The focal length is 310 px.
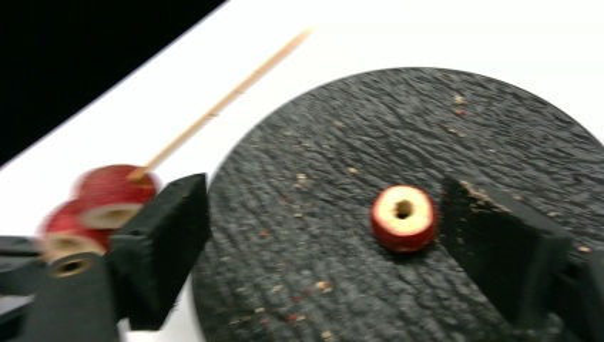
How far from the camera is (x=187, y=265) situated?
8.0 cm

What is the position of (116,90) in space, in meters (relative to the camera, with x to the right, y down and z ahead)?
(-0.249, -0.108, 0.414)

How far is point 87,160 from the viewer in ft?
1.067

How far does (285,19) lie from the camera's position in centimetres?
37.4

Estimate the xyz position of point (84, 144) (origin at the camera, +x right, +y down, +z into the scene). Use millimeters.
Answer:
(-247, -30, 350)

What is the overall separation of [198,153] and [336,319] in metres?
0.187

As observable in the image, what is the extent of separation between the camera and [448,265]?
140 mm

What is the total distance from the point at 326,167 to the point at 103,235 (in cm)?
12.6

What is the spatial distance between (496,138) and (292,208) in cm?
11.8

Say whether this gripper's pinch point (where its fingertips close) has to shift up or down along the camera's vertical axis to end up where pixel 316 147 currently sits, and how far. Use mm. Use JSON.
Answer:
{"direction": "up", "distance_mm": 22}

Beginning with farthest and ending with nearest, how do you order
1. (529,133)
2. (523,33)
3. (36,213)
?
1. (36,213)
2. (523,33)
3. (529,133)

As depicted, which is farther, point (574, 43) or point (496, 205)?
point (574, 43)

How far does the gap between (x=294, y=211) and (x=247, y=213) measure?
30 millimetres

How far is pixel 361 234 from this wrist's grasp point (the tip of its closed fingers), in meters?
0.063

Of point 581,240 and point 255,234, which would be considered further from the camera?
point 255,234

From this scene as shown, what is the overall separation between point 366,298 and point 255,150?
121 millimetres

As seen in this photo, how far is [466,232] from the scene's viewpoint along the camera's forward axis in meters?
0.085

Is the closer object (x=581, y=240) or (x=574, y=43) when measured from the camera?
(x=581, y=240)

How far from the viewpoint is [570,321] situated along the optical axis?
0.201 feet

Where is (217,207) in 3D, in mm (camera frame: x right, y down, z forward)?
(-53, 23, 195)

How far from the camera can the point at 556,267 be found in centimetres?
6.4

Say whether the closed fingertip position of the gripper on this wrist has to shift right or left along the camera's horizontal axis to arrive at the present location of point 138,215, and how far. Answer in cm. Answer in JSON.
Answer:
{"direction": "left", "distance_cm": 4.7}

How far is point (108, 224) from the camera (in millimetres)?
116

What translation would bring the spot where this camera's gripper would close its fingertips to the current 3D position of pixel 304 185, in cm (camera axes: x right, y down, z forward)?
(-0.7, 0.3, 8.2)

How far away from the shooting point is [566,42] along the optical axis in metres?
0.206

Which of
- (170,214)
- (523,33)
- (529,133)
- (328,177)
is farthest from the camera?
(523,33)

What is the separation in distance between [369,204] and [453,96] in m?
0.085
